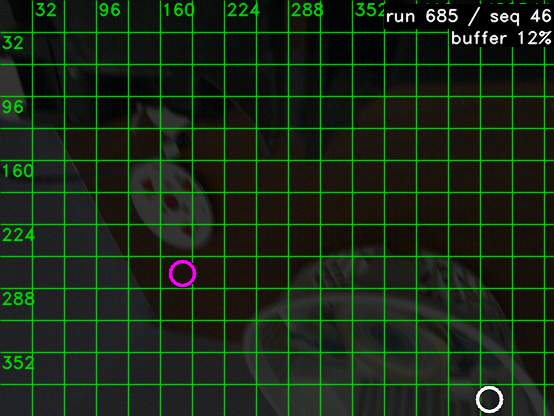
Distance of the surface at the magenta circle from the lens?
31.8in
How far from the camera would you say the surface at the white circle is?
20.5in
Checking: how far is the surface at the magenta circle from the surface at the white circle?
25.1in
